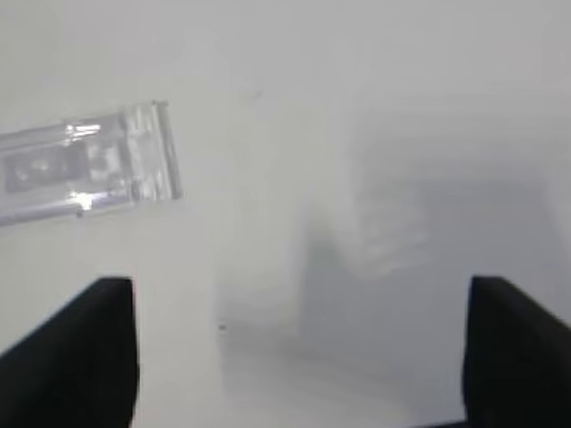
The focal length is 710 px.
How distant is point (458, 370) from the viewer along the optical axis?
27.2 centimetres

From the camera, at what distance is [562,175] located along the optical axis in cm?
27.6

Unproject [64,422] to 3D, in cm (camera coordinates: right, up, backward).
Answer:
(-2.7, -2.6, -9.1)

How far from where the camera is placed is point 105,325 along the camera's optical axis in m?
0.104

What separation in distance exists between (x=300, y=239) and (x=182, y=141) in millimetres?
60

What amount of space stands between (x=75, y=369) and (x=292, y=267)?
0.601 feet

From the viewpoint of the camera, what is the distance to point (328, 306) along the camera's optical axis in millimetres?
274

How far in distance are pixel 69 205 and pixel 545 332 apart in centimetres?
21.5

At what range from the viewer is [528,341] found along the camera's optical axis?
0.095 m

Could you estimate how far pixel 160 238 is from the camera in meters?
0.276

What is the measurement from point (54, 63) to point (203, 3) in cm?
6.3

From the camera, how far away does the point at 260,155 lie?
0.277 meters

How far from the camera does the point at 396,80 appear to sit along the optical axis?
0.279 meters

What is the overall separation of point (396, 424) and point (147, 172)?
0.135 m

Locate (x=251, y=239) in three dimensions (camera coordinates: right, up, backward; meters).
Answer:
(-0.013, -0.010, -0.275)

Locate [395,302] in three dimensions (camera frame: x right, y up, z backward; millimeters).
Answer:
(42, -34, -274)

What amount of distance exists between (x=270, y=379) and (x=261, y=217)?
6.1 cm

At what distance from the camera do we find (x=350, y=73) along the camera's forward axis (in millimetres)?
279
